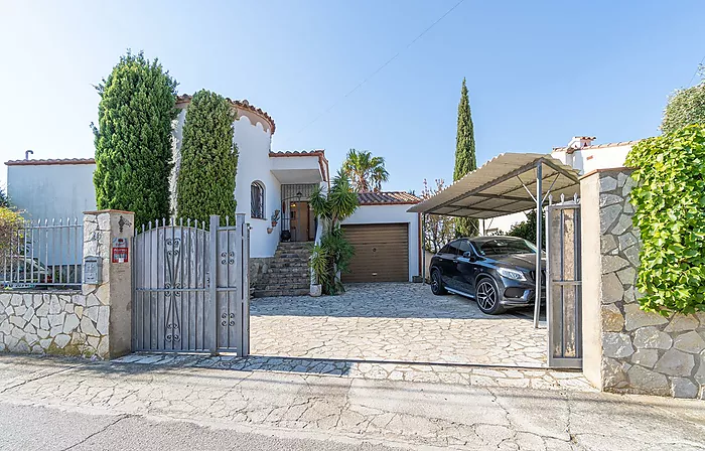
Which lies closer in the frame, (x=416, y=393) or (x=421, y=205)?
(x=416, y=393)

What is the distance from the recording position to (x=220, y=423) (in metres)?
2.96

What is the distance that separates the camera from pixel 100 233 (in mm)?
4605

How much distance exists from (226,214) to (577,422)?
8.55 metres

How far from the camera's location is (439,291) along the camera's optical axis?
938 centimetres

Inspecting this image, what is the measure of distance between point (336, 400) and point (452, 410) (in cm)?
114

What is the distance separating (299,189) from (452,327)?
32.8 ft

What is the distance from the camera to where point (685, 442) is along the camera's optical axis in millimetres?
2531

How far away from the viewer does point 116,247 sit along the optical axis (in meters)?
4.64

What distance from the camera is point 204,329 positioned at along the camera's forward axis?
4695 mm

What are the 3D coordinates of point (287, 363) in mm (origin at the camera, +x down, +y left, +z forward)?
(1844, 865, 4328)

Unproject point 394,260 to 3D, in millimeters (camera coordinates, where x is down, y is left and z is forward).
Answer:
(1384, -1665, 12945)

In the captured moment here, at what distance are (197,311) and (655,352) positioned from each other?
5510mm

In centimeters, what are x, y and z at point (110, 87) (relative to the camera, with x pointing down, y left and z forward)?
(-367, 642, 861)

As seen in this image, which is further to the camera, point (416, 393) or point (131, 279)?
point (131, 279)

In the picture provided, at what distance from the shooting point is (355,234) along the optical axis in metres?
13.1

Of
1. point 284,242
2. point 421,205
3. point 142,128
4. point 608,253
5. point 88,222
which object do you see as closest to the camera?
point 608,253

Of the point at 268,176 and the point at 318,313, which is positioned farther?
the point at 268,176

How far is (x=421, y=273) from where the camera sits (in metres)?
12.7

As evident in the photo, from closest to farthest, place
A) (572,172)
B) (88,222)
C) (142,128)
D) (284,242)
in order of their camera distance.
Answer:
(88,222)
(572,172)
(142,128)
(284,242)

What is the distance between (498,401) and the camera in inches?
128

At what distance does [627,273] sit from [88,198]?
544 inches

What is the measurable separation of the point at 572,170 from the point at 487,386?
5131 mm
